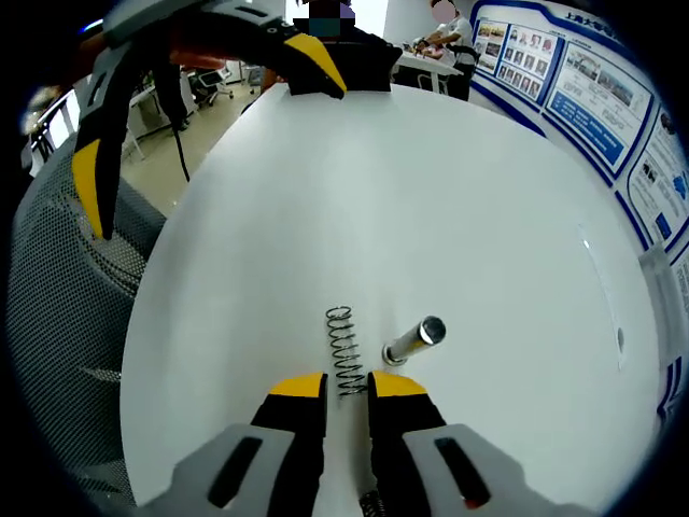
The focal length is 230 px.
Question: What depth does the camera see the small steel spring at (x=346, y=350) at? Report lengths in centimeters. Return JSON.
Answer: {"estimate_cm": 13.0}

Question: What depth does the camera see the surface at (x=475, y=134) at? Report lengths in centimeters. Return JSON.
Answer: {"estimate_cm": 32.6}

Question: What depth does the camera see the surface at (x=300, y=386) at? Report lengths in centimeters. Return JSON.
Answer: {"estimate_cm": 8.8}

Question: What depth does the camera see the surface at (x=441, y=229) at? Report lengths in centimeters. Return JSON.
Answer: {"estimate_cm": 18.6}

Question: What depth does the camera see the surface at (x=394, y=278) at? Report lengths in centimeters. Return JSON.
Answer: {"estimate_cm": 15.8}

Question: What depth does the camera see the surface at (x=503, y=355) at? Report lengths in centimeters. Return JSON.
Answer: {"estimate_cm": 13.0}

